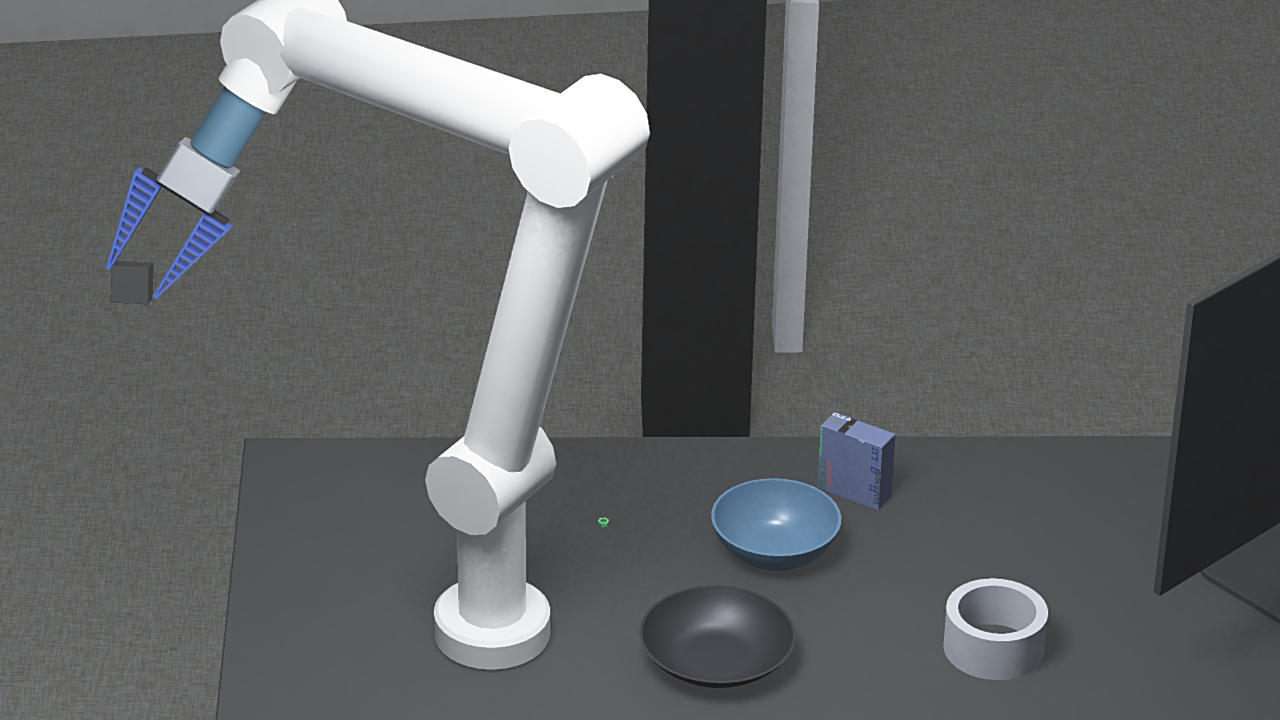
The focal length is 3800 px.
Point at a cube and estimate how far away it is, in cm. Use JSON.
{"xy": [132, 282], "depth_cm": 375.4}
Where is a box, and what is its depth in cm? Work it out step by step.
Location: (856, 461)
Edge pixels: (820, 448), (892, 474)
Size in the image = sqrt((892 - 820)^2 + (474 - 448)^2) = 77 px
Physical size ≈ 7.8 cm
Distance from the camera = focal length * physical size / size in the image = 3800 * 7.8 / 77 = 384.9 cm
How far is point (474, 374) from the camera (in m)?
5.47
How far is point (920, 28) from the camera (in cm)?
632.7
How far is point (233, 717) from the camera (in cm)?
360.8
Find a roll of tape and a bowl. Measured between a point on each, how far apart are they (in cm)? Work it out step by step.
Roll of tape: pixel (994, 647), depth ≈ 365.1 cm
Bowl: pixel (776, 523), depth ≈ 386.4 cm
Gap across the image ≈ 23.0 cm
Depth gap = 386.4 - 365.1 = 21.3 cm
Total distance = sqrt(gap across the image^2 + depth gap^2) = sqrt(23.0^2 + 21.3^2) = 31.3 cm
